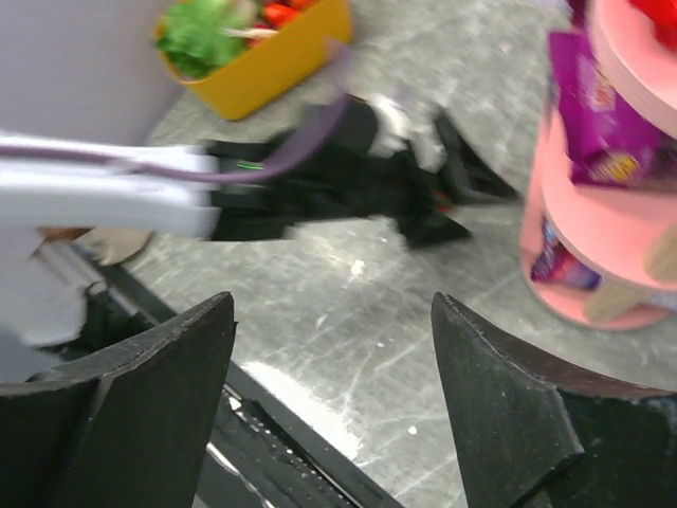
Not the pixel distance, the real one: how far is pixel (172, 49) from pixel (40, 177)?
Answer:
About 42.9 centimetres apart.
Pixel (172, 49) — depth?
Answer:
I'd say 61.6 centimetres.
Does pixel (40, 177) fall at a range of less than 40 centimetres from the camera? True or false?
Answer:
True.
